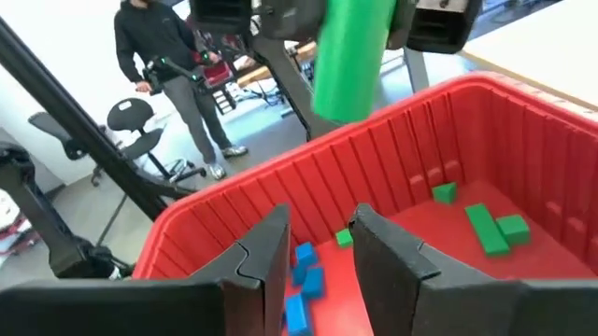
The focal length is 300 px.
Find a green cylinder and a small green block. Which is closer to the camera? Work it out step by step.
Green cylinder: pixel (353, 33), depth ≈ 13.8 cm
Small green block: pixel (443, 191), depth ≈ 51.8 cm
Depths: 13.8 < 51.8
Closer to the camera: green cylinder
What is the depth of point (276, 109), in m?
3.517
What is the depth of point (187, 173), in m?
2.948
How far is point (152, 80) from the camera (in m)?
2.357
